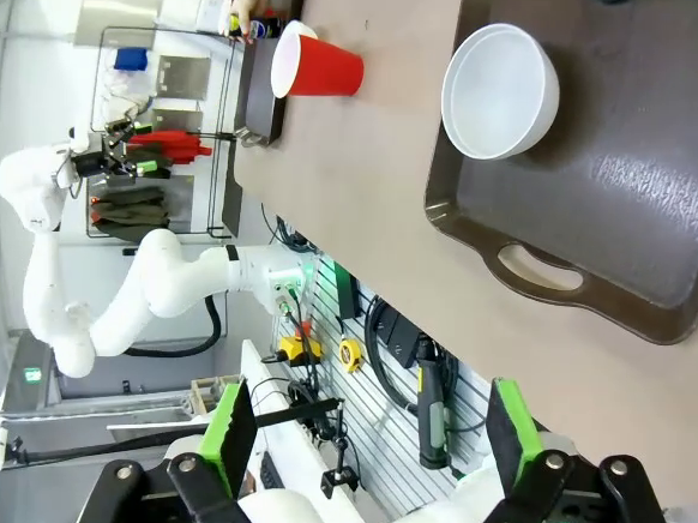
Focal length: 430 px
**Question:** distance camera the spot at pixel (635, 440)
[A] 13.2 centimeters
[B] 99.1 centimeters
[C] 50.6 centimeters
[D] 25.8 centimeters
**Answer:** D

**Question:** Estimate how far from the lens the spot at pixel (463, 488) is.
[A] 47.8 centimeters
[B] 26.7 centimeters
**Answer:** A

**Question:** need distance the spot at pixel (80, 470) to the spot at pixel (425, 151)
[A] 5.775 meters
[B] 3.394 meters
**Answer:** B

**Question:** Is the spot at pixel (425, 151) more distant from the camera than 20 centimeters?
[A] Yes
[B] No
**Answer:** A

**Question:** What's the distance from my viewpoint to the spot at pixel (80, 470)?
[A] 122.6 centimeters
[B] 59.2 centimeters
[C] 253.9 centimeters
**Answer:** C

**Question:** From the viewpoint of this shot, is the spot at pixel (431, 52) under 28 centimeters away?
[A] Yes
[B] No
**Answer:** B

